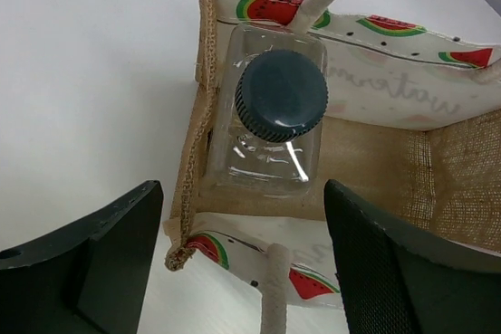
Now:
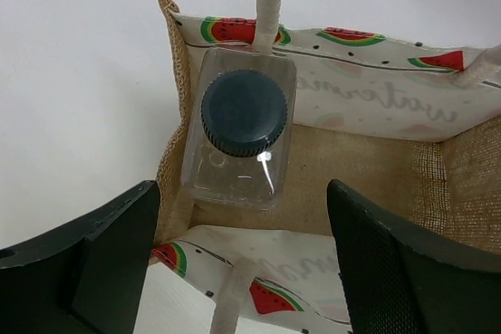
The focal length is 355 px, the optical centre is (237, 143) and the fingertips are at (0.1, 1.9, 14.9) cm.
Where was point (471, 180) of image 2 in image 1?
[469, 170]
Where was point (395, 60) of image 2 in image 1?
[426, 52]
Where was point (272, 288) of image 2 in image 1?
[307, 273]
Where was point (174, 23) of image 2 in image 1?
out of view
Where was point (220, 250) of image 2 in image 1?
[247, 238]
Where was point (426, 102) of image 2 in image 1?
[433, 94]
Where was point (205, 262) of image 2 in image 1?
[240, 251]
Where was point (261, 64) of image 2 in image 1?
[303, 47]
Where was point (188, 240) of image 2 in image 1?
[215, 229]
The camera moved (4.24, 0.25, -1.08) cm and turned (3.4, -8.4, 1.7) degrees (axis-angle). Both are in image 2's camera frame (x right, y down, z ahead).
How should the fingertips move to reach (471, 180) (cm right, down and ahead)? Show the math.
Match in image 1: (469, 170)
Lens distortion: small
Without the rotation = (469, 170) rotated by (-3.4, 8.4, -1.7) degrees = (555, 187)
Parallax in x = 555 - 471 = 84 px
Pixels from centre = 555 - 237 = 318 px
Depth = (focal length · move right - pixels from centre · move ahead) / parallax = (355 · 4.24 - 318 · (-1.08)) / 84 = (1505.2 - (-343.44)) / 84 = 1848.64 / 84 = 22.0 cm
Right of the camera ≈ 14.7 cm
Down from the camera ≈ 2.3 cm
From the fingertips = (right, down, depth) - fingertips = (14.7, 2.3, 22.0) - (0.1, 1.9, 14.9) = (14.6, 0.4, 7.1) cm
Between the fingers? no
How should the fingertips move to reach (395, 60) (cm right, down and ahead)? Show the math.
Match in image 1: (426, 52)
Lens distortion: small
Without the rotation = (426, 52) rotated by (-3.4, 8.4, -1.7) degrees = (493, 60)
Parallax in x = 493 - 395 = 98 px
Pixels from centre = 493 - 237 = 256 px
Depth = (focal length · move right - pixels from centre · move ahead) / parallax = (355 · 4.24 - 256 · (-1.08)) / 98 = (1505.2 - (-276.48)) / 98 = 1781.68 / 98 = 18.2 cm
Right of the camera = (x - centre x) · depth / focal length = (395 - 237) · 18.2 / 355 = 8.1 cm
Down from the camera = (y - centre y) · depth / focal length = (60 - 143) · 18.2 / 355 = -4.3 cm
From the fingertips = (right, down, depth) - fingertips = (8.1, -4.3, 18.2) - (0.1, 1.9, 14.9) = (8.0, -6.2, 3.3) cm
Between the fingers? no
